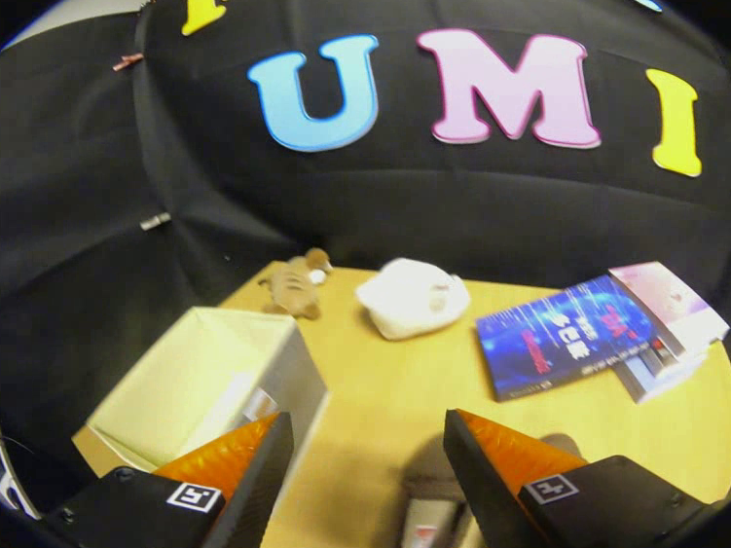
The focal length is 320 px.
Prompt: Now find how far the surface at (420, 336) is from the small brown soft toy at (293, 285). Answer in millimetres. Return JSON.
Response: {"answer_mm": 282}

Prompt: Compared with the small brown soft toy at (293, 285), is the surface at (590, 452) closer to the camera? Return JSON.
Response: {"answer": true}

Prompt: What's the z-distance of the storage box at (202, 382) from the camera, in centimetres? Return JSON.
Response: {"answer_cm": 43.5}

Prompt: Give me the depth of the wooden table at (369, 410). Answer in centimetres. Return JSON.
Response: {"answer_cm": 40.9}

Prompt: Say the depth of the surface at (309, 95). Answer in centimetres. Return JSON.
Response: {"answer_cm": 62.7}

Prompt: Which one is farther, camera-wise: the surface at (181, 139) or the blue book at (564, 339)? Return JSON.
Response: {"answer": "surface at (181, 139)"}

